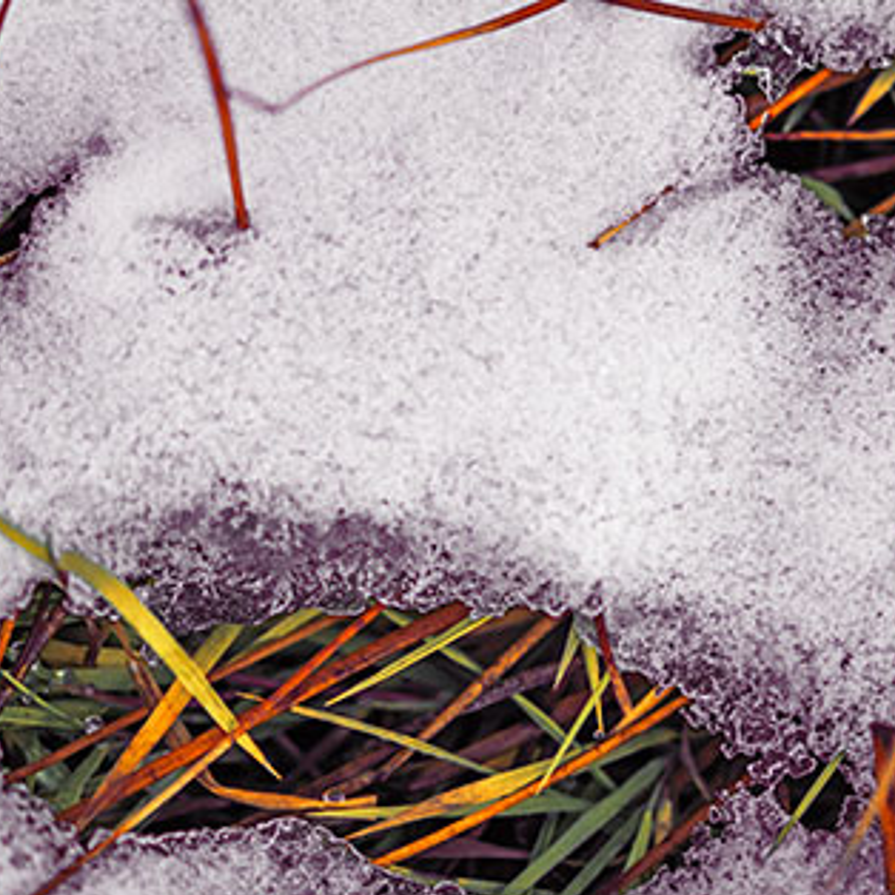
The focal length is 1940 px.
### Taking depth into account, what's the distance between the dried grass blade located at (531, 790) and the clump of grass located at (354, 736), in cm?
approx. 5.4cm

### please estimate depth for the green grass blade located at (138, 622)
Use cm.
approx. 51.2cm

